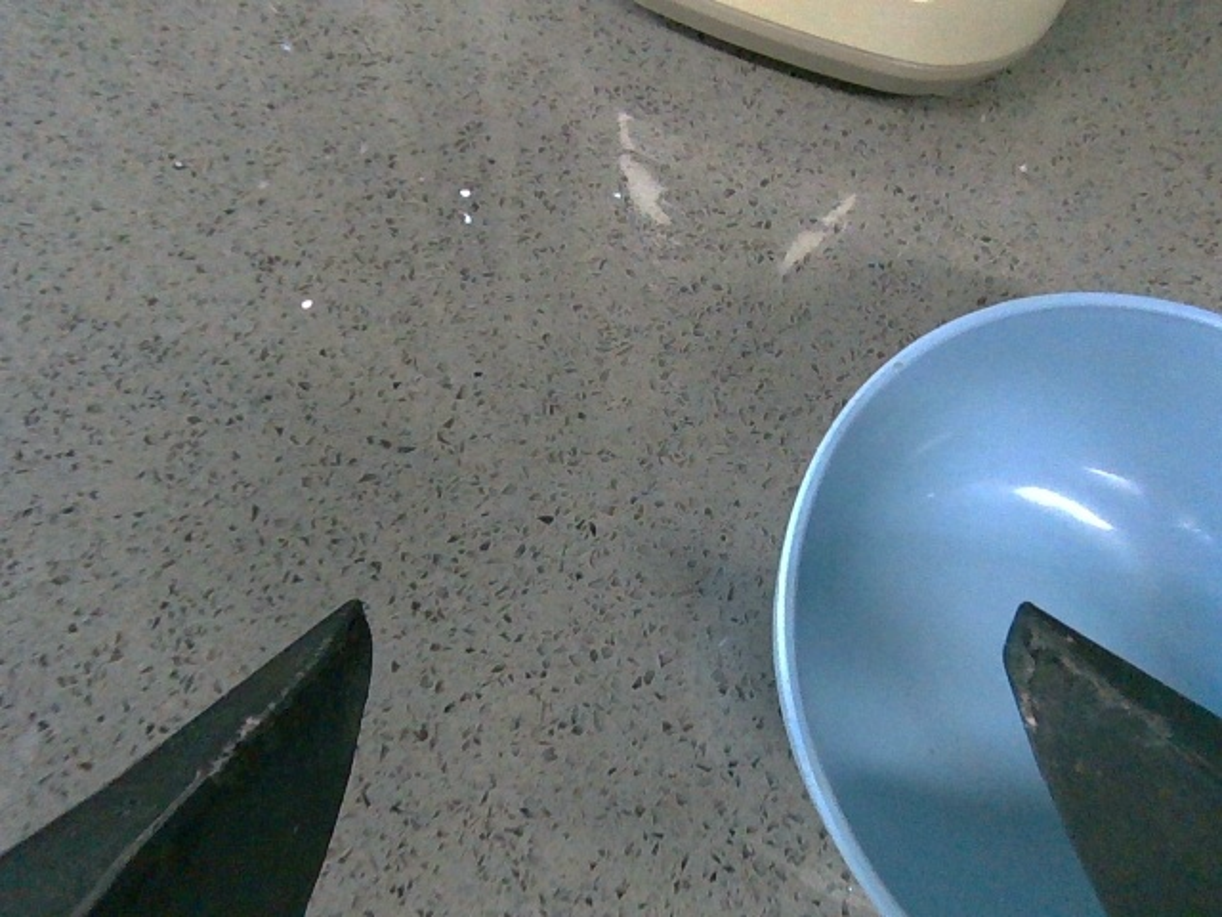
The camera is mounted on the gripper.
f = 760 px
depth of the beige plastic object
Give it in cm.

20

